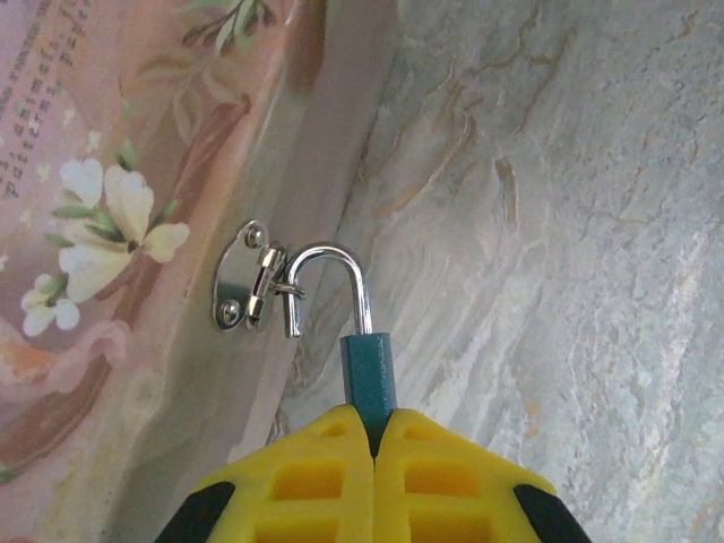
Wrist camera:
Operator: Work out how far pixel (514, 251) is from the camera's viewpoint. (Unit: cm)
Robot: I'd estimate 15.8 cm.
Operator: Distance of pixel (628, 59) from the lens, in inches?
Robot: Estimated at 6.4 in.
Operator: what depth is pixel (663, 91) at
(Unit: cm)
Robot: 16.0 cm from the camera.
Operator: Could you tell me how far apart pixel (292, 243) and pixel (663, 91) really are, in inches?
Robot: They're about 5.8 in apart.
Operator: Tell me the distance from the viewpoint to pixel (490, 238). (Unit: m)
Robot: Around 0.160 m.
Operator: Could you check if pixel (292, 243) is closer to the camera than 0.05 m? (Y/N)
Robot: N
